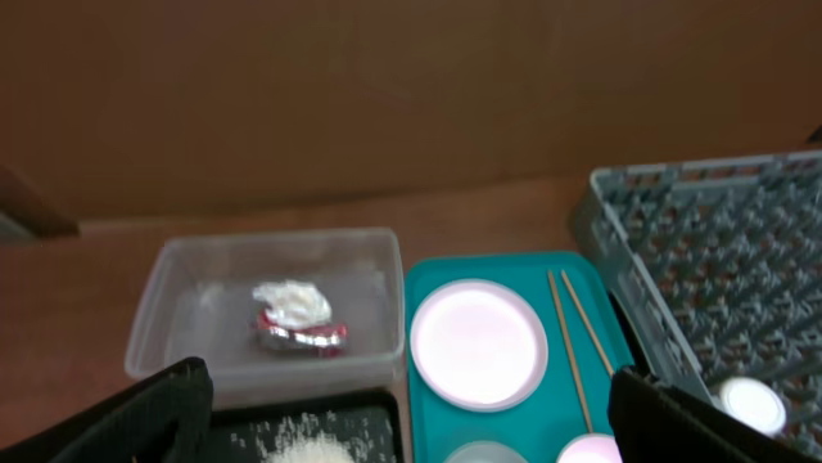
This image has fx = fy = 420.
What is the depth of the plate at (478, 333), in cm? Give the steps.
Real span: about 18.3 cm
Opposite edges: (479, 281), (479, 410)
Span in the image = 410 - 281 = 129 px
Depth = focal length * real span / span in the image = 420 * 18.3 / 129 = 59.6 cm
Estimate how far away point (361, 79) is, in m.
0.58
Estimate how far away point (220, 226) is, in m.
0.72
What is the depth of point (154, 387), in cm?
7.5
